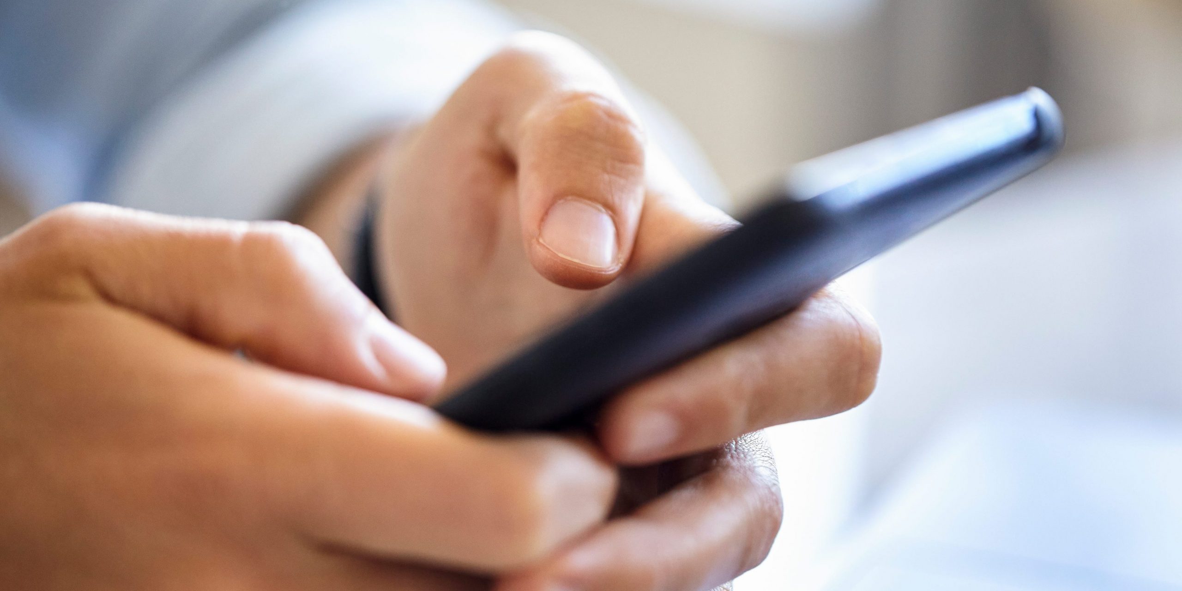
sensor-to-black smartphone distance = 210mm
